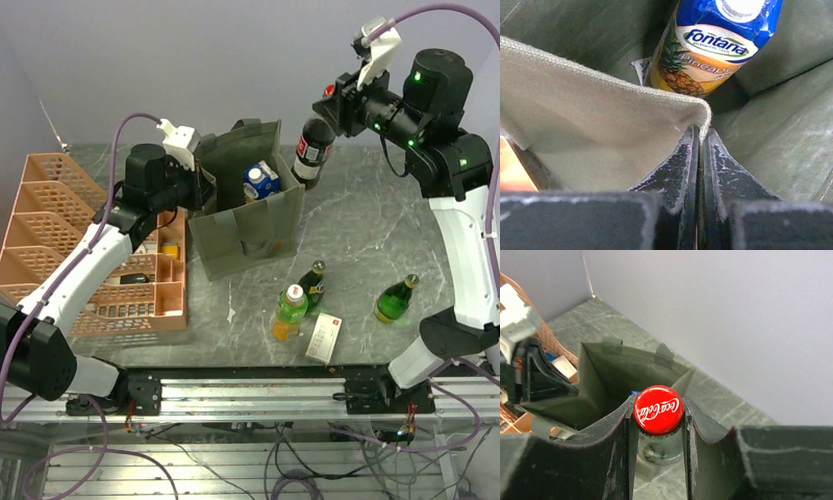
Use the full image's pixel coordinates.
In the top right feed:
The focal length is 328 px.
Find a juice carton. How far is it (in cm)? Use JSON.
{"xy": [720, 17], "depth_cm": 21.8}
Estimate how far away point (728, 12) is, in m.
0.22
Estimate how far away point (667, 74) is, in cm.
31.0
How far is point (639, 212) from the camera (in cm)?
3.4
